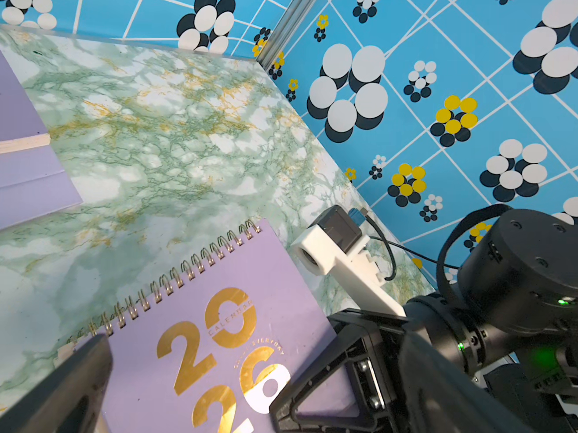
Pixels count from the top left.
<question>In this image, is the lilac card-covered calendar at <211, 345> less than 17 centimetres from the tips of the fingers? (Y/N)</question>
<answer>Y</answer>
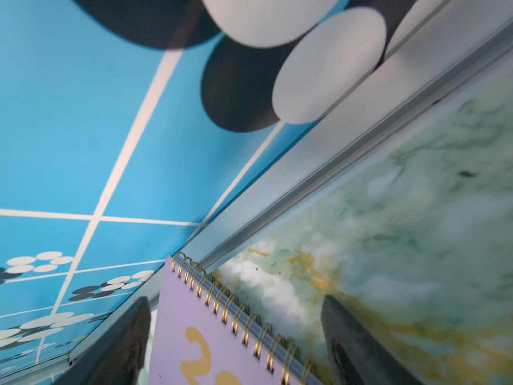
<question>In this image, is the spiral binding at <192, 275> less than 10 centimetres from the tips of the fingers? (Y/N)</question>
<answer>Y</answer>
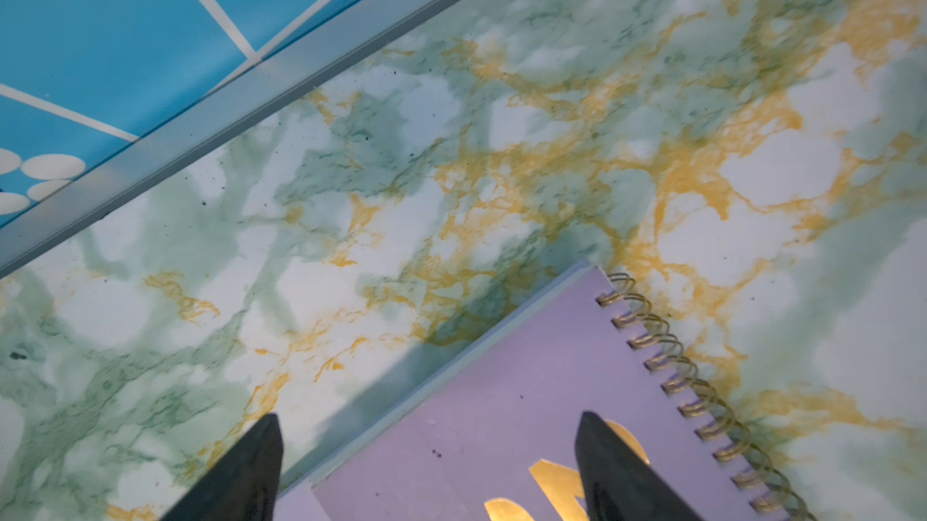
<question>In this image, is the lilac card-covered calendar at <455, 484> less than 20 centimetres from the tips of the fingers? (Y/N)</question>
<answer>Y</answer>
